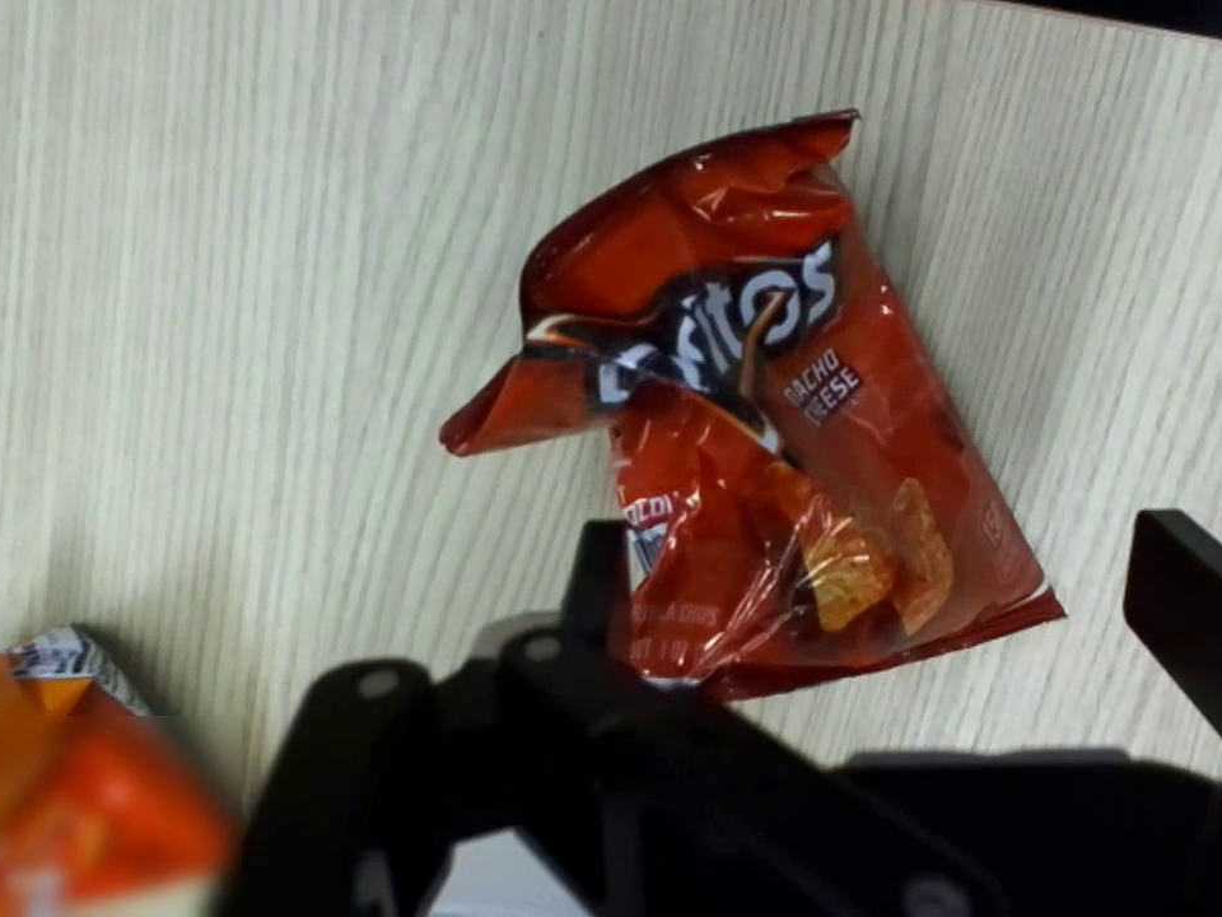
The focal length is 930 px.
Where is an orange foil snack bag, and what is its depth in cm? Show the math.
Position in the image: (834, 555)
Edge pixels: (612, 189), (816, 682)
Apparent size = √((816 − 612)² + (682 − 189)²) = 534 px
Actual size ≈ 11.6 cm
Depth = focal length × actual size ÷ apparent size = 930 × 11.6 ÷ 534 = 20.2 cm
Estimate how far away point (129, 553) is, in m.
0.275
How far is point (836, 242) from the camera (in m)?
0.204
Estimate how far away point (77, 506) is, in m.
0.274
